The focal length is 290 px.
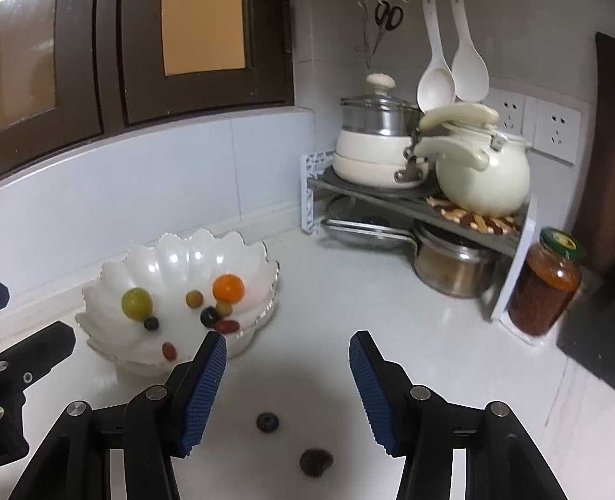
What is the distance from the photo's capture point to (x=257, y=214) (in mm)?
566

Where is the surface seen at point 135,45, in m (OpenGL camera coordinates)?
(-0.286, 0.359, -0.334)

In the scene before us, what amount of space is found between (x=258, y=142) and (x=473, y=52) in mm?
411

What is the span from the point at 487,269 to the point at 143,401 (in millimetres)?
453

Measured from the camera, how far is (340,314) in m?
0.395

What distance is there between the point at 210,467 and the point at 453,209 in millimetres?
441

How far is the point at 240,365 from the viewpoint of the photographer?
31.5 centimetres

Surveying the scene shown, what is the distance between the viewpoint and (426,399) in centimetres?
7.0

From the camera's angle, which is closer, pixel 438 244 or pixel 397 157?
pixel 438 244

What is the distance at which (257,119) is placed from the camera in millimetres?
482

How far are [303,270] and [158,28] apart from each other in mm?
517

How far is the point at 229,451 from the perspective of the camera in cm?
21.8

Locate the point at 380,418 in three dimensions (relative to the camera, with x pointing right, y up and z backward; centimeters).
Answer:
(2.3, -5.0, -7.3)

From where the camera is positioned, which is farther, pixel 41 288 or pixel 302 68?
pixel 302 68

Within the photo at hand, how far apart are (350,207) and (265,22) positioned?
1.480 ft

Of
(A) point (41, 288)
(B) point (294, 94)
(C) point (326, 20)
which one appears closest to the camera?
(A) point (41, 288)

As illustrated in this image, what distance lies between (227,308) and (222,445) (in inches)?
7.29

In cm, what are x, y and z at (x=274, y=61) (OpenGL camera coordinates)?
(-6.2, 39.9, -51.2)

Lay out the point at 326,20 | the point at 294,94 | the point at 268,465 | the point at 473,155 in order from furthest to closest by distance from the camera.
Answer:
the point at 294,94
the point at 326,20
the point at 473,155
the point at 268,465

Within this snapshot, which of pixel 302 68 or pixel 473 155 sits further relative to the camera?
pixel 302 68

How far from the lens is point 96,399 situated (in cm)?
24.2

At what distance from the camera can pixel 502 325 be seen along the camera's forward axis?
35.4 cm

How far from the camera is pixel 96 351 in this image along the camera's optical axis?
23.1cm
